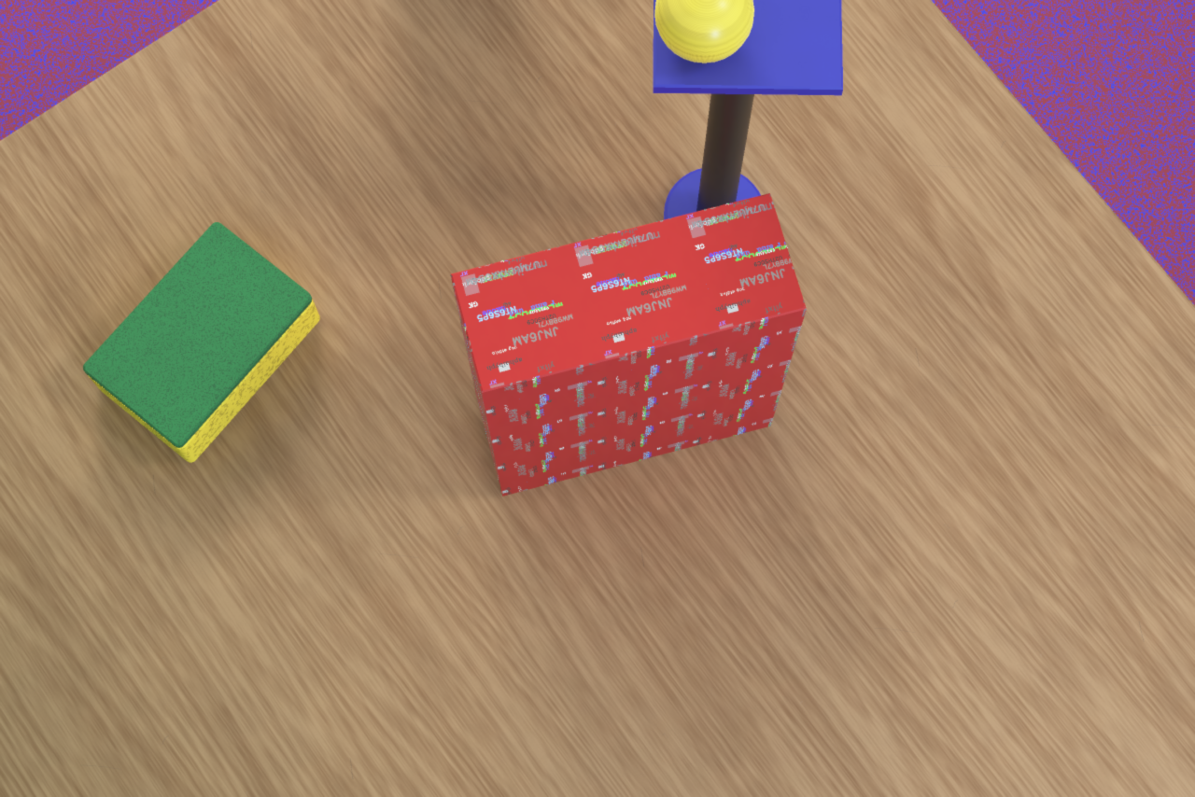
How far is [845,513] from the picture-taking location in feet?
3.67

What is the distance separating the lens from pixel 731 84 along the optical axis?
89.0 cm

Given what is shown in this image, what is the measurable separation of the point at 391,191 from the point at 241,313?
0.400ft

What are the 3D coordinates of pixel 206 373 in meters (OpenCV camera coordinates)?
(-0.212, -0.013, 1.102)

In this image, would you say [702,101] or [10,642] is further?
[702,101]

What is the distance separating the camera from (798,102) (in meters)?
1.19

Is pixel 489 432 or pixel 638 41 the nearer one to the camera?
pixel 489 432

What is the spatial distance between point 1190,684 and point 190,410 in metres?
0.56

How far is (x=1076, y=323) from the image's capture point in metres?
1.15

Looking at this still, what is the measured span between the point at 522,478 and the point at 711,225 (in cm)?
21.5

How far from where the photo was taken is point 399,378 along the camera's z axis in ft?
3.75

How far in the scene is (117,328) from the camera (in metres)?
1.11

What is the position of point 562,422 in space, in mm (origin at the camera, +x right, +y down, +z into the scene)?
(-17, 12, 1009)

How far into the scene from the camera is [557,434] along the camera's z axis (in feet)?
3.38

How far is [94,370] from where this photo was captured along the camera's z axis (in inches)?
43.41

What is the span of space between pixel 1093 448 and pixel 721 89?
36.5cm

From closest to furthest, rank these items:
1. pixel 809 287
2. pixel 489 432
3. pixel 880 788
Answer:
pixel 489 432 < pixel 880 788 < pixel 809 287

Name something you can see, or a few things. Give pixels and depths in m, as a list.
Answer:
- box (631, 342): 0.930 m
